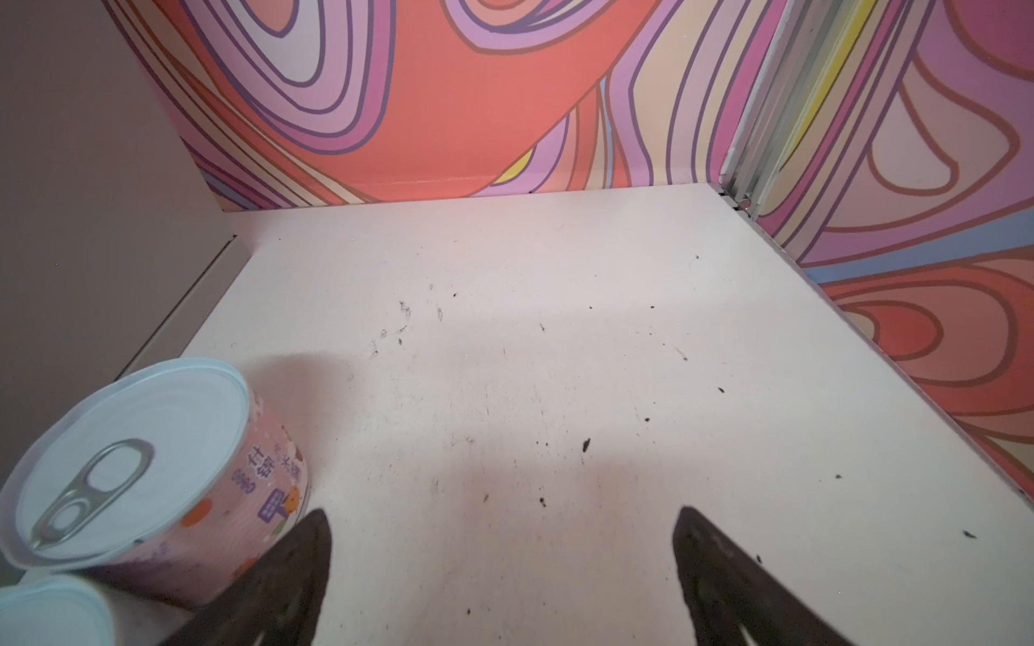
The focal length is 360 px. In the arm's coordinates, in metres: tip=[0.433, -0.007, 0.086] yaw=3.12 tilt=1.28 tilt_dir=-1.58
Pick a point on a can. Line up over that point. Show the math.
Can: at (159, 487)
Spot straight below the gripper: (498, 601)
Error right in the image: about -0.112 m
Error up in the image: about 0.020 m
Image right, in the arm's axes = (cos(yaw), sin(yaw)) = (cos(3.12), sin(3.12)) = (-1.000, 0.022)
Image up, in the arm's axes = (-sin(yaw), cos(yaw)) = (-0.022, -1.000)
Move = error right * image right + error up * image up = -0.112 * (-1.000, 0.022) + 0.020 * (-0.022, -1.000) = (0.112, -0.022) m
New position = tip + move = (0.433, -0.007) + (0.112, -0.022) = (0.545, -0.029) m
Length of the move = sqrt(0.112^2 + (-0.022)^2) = 0.114 m
Lined up before the move (within 0.02 m)? 0.114 >= 0.02, so no
